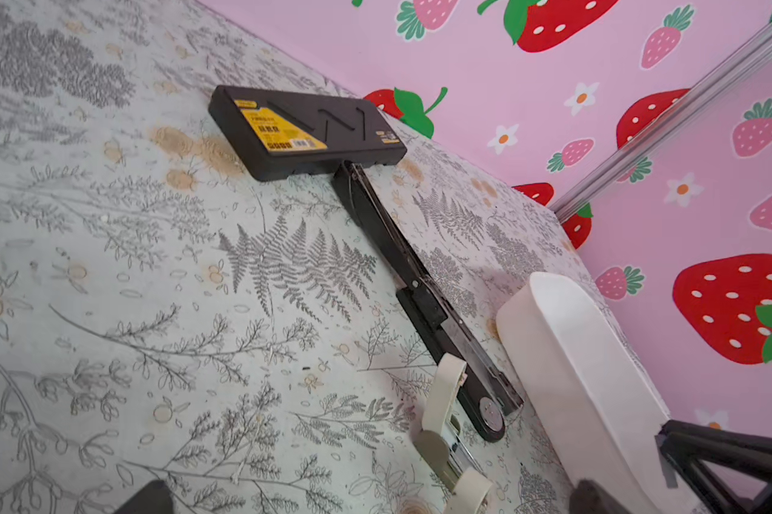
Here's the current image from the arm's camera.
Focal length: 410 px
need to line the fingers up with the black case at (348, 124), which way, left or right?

Left.

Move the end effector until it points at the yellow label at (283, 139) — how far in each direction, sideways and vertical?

Left by 7.9 centimeters and up by 1.9 centimeters.

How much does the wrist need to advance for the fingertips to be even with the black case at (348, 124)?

About 43.2 centimeters.

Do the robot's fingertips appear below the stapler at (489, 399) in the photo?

Yes.

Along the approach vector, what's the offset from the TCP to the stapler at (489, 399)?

About 22.3 centimeters.

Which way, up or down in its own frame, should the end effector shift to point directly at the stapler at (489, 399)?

Down.

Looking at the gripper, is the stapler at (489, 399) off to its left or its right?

Right.

